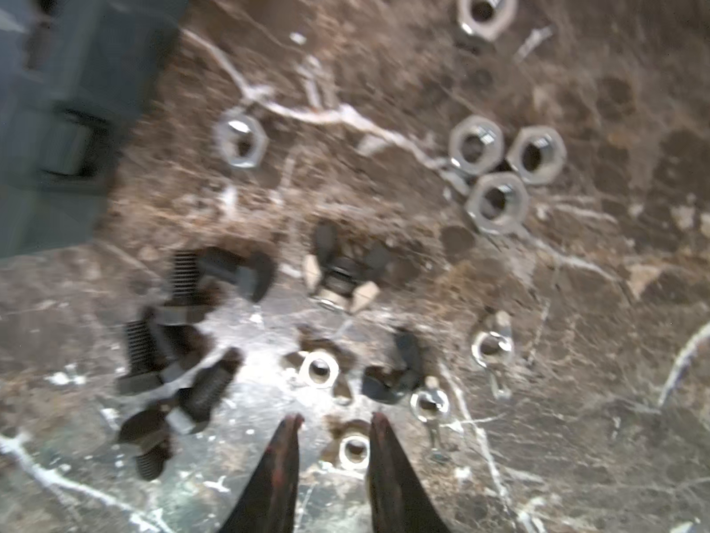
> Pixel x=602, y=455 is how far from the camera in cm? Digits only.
16.4
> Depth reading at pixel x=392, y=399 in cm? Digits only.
14.9
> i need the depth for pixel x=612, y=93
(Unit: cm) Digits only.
13.6
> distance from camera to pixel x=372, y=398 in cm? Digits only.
15.2
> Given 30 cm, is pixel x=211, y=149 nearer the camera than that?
Yes
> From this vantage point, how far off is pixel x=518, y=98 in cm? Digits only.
13.7
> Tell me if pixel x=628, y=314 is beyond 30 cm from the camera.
No
